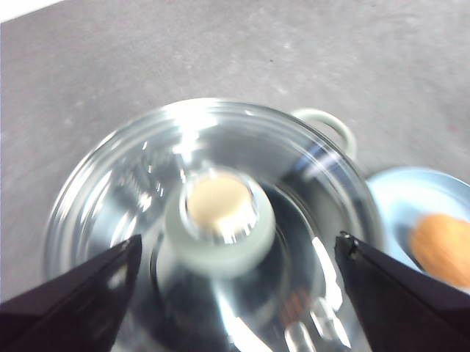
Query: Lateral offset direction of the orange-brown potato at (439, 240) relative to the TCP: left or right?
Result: right
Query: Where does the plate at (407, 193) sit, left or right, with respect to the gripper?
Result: right
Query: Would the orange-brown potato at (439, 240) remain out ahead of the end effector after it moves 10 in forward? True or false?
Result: false
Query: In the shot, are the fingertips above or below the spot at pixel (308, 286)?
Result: above
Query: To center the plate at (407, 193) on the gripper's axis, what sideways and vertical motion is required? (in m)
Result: right 0.202 m, down 0.090 m
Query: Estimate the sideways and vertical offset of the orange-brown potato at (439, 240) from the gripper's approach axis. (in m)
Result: right 0.200 m, down 0.106 m
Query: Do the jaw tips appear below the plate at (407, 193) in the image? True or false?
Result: true
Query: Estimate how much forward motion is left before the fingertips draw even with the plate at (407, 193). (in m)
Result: 0.258 m
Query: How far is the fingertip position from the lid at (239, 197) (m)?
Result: 0.062 m
